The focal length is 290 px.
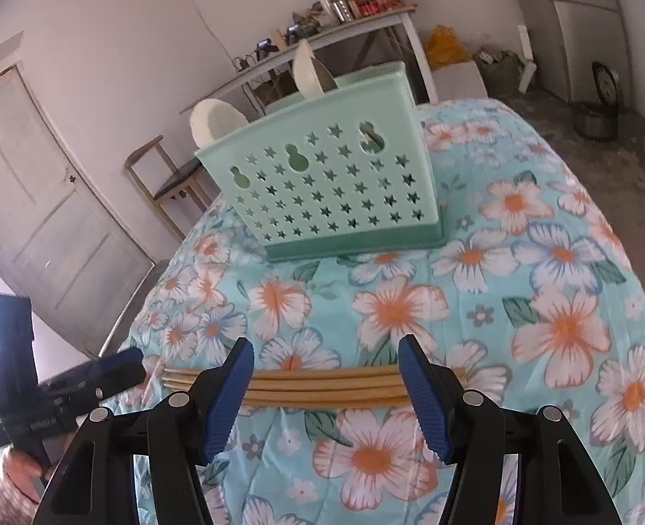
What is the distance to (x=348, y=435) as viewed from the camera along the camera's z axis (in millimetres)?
147

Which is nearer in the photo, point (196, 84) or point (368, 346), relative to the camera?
point (368, 346)

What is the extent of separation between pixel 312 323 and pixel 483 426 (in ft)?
0.550

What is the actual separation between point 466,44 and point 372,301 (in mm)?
2213

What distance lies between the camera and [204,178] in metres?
1.857

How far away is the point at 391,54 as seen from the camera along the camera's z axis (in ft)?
5.178

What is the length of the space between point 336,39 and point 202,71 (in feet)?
5.408

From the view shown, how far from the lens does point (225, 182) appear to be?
242mm

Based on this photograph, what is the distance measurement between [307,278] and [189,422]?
0.191 metres

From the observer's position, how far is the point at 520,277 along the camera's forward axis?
0.533 ft

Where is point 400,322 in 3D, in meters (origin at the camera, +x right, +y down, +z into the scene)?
(0.053, 0.041, 0.187)

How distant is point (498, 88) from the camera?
1.403 m

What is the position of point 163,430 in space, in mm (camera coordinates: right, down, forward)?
(-43, 45, 59)

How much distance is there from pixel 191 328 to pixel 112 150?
5.791 feet

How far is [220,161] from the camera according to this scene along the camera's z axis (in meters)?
0.224

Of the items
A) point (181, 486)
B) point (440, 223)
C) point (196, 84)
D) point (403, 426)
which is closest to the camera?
point (181, 486)

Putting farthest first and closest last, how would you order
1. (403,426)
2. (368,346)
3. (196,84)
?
(196,84) > (368,346) > (403,426)

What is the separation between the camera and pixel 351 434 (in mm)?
146

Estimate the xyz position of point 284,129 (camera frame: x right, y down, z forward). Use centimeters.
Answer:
(-2.7, -9.5, 18.7)

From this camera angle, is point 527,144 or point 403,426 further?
point 527,144

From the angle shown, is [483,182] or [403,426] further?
[483,182]

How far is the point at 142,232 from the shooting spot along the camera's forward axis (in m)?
1.596

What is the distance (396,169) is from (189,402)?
184mm
